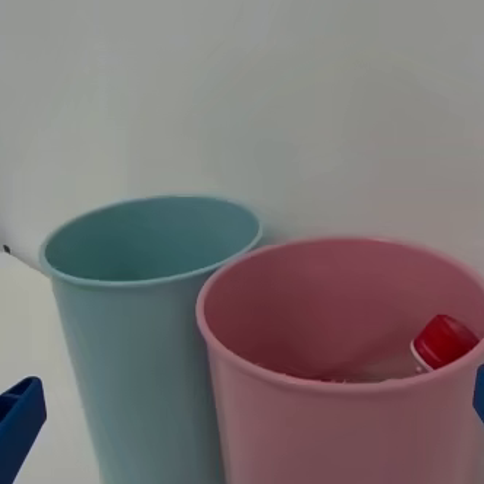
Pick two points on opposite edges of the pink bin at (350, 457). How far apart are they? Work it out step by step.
Actual size: about 13.4 cm
Edge pixels: (225, 460), (471, 460)
Apparent size = 471 - 225 = 246 px
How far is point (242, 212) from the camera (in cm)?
46.0
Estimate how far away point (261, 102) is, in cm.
45.1
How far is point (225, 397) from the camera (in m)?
0.300
